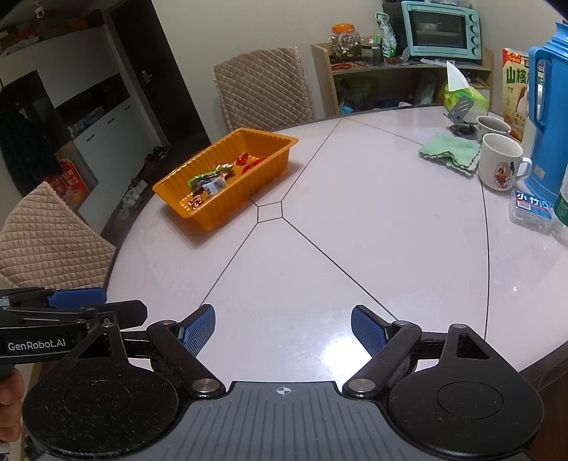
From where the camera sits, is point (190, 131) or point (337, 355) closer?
point (337, 355)

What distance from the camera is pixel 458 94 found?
50.6 cm

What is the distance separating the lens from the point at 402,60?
0.912m

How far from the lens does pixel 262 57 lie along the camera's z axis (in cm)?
103.2

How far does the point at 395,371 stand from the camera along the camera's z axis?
6.2cm

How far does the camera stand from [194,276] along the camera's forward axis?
0.421 meters

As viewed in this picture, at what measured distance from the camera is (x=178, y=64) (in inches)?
46.28

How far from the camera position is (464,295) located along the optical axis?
0.279 meters

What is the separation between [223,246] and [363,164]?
32.3 centimetres

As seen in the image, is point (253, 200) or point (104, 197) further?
point (104, 197)

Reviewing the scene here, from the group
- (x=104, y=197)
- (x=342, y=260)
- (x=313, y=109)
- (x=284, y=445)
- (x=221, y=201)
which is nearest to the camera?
(x=284, y=445)

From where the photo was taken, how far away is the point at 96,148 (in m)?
1.927

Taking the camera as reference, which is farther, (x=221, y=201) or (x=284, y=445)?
(x=221, y=201)

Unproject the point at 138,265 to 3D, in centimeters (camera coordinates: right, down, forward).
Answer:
(-29.4, 4.2, 48.1)

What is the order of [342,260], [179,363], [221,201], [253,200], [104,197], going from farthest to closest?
1. [104,197]
2. [253,200]
3. [221,201]
4. [342,260]
5. [179,363]

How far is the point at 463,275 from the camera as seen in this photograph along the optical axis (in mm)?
298

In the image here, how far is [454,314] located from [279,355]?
0.729ft

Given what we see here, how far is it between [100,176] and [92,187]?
0.490ft

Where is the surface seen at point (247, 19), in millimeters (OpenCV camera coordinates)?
(-188, -1189, 1015)

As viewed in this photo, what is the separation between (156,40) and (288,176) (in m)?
3.012

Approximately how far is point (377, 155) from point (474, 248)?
29.4 cm

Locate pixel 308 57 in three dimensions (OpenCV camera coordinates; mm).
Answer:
(138, -1026, 1194)

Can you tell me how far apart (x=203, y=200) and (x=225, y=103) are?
0.871 m
